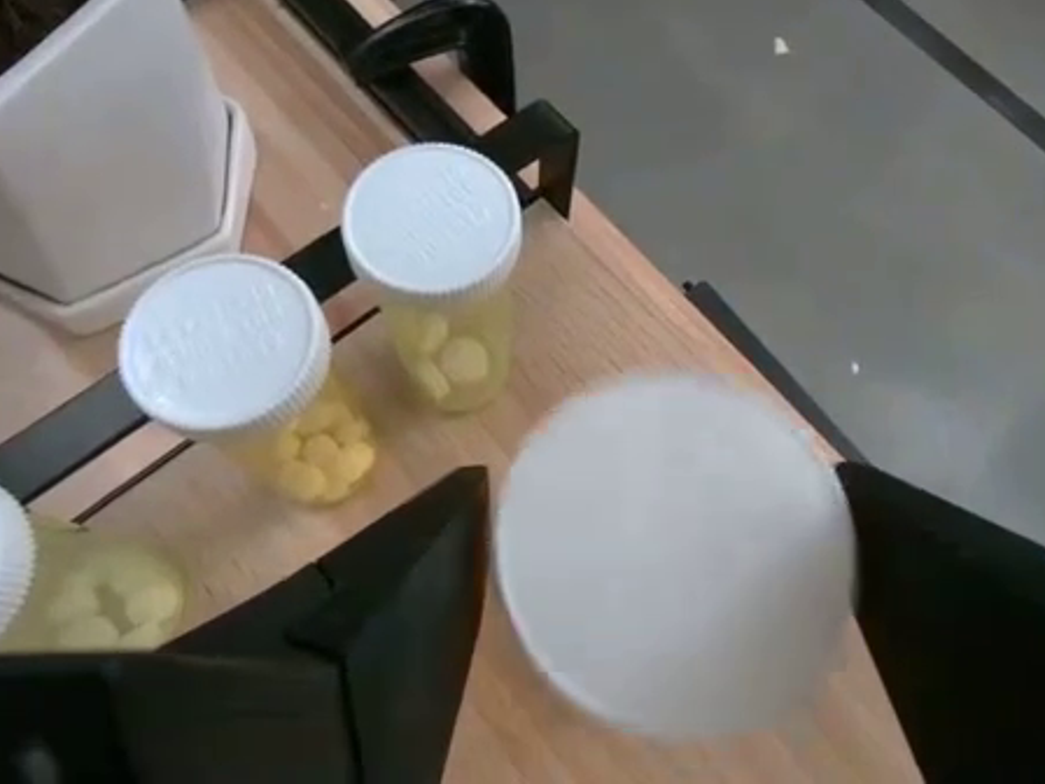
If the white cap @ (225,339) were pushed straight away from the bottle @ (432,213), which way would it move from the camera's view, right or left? Left
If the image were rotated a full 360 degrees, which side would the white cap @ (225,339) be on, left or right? Left
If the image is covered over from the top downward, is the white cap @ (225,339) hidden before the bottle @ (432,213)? No
